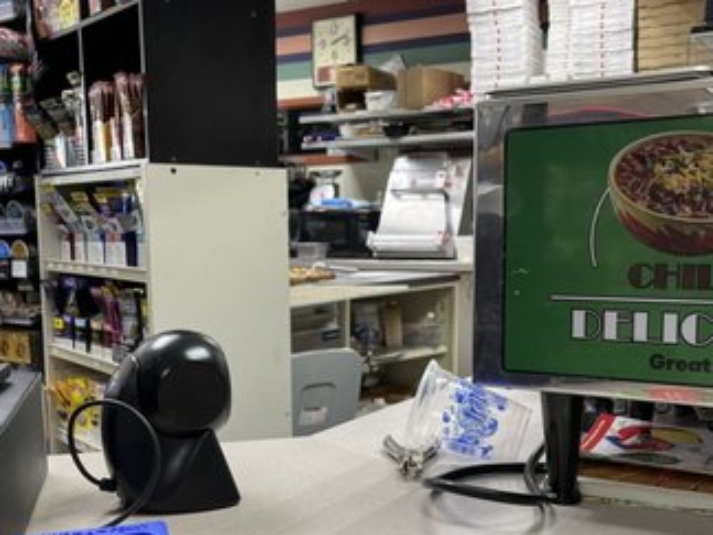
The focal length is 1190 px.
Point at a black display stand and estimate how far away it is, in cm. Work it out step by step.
Location: (562, 443)
Opposite edges: (560, 395), (566, 503)
Size in pixels = sqrt((566 - 560)^2 + (503 - 395)^2) = 108 px
Actual size ≈ 12.5 cm
Depth = focal length * actual size / size in pixels = 1190 * 12.5 / 108 = 137.7 cm
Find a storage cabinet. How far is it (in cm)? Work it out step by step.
Location: (168, 282)
Opposite edges: (40, 243), (289, 322)
Size in pixels = sqrt((289 - 40)^2 + (322 - 243)^2) = 261 px
Actual size ≈ 59.8 cm
Depth = focal length * actual size / size in pixels = 1190 * 59.8 / 261 = 272.7 cm
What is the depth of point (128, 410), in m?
1.34
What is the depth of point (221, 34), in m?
2.60
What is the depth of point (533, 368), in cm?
137.8
